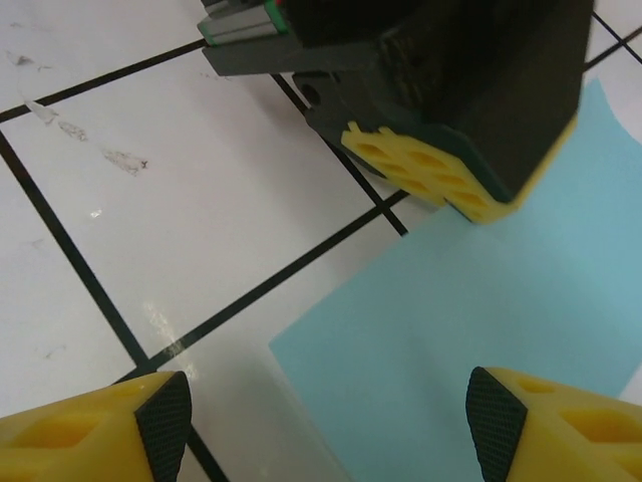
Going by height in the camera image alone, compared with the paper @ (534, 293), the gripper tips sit lower.
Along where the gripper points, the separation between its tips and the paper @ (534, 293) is 6cm.
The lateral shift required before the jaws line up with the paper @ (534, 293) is 8cm to the right.
